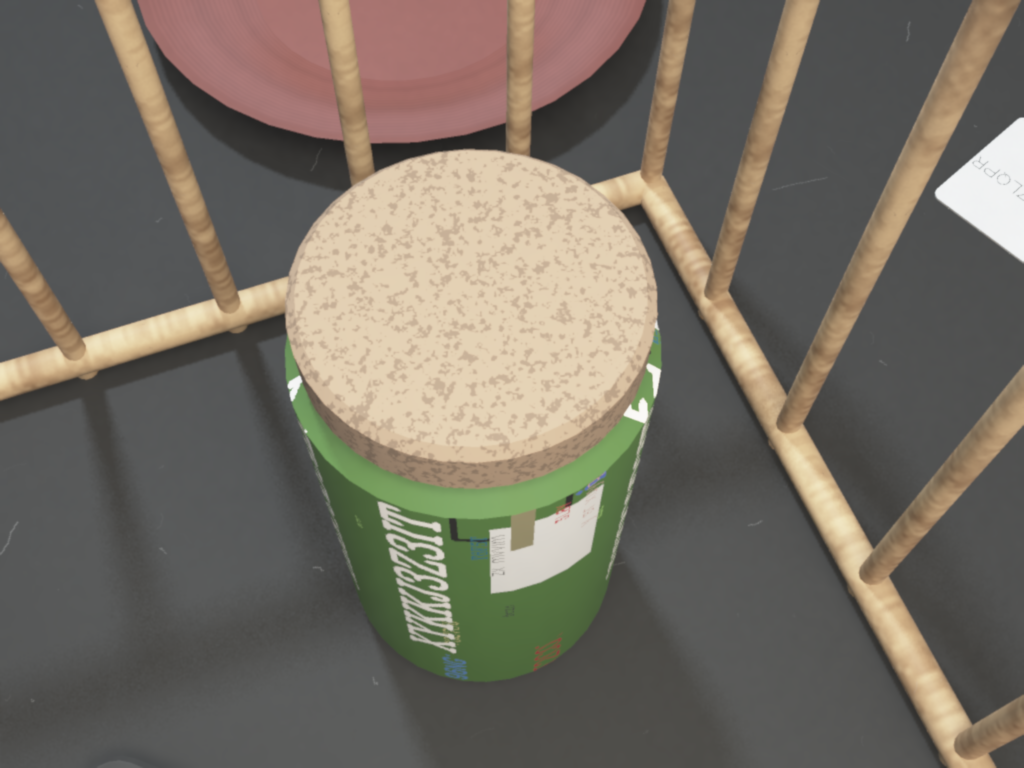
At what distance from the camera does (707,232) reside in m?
0.391

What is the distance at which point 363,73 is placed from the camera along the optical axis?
0.419 m

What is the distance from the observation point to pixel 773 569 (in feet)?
1.091

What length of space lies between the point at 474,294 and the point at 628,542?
0.150 metres

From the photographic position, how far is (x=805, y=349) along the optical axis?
1.209 feet

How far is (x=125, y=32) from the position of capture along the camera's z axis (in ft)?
0.841

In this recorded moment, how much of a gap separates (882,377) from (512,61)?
0.509 ft

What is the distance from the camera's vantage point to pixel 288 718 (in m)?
0.311

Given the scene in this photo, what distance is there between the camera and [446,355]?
0.201m

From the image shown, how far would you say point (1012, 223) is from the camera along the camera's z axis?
393mm

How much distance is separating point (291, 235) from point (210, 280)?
0.168 ft

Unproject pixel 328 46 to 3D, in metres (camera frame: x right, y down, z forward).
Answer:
(-0.046, -0.084, 0.285)

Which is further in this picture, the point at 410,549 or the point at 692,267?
the point at 692,267

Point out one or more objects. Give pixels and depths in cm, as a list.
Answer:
- jar (475, 400): 19.6 cm

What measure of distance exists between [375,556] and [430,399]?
60 millimetres

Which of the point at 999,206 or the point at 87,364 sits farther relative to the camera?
the point at 999,206

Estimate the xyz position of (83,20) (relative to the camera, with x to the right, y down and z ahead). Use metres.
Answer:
(-0.164, -0.139, 0.436)

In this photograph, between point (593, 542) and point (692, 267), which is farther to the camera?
point (692, 267)
